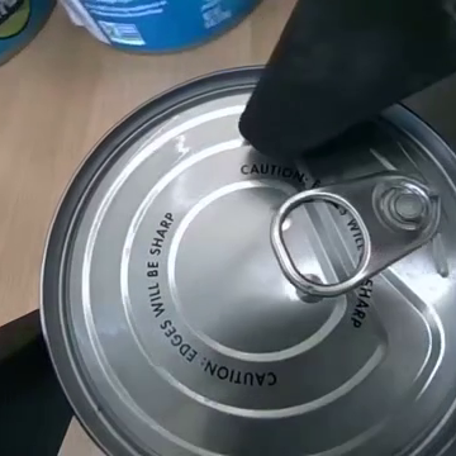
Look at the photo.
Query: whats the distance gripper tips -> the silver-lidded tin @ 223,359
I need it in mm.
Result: About 38 millimeters.
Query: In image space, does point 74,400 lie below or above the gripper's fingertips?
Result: Below.
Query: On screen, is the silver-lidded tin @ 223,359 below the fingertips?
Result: Yes.
